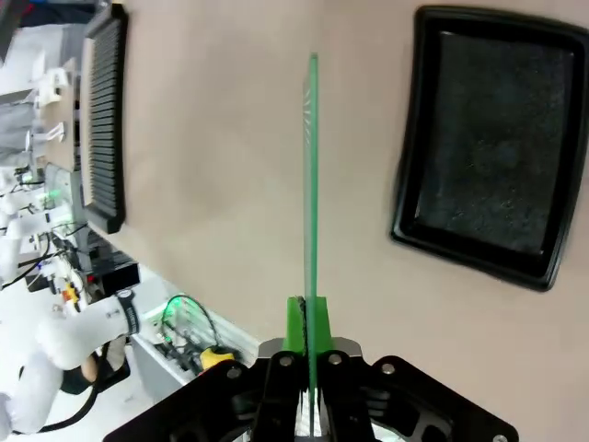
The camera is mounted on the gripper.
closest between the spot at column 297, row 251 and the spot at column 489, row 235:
spot at column 489, row 235
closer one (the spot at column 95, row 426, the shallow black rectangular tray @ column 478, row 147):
shallow black rectangular tray @ column 478, row 147
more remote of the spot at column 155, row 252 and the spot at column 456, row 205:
spot at column 155, row 252
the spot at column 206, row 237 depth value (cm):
46.5
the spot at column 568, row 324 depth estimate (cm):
19.6
